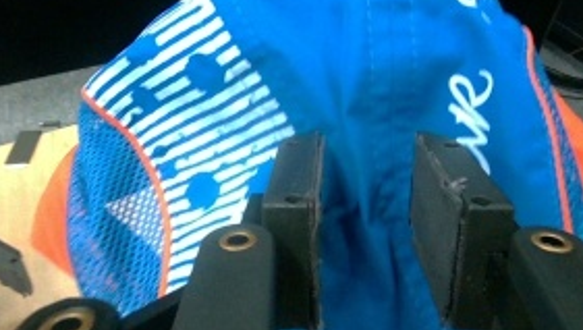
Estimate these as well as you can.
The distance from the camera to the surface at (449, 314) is 0.082 m.
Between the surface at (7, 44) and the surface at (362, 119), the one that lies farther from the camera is the surface at (7, 44).
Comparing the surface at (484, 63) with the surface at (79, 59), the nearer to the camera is the surface at (484, 63).
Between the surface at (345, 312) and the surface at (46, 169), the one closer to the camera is the surface at (345, 312).
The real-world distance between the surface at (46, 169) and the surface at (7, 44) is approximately 0.851 m.
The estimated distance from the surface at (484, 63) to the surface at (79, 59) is 1.252 m.
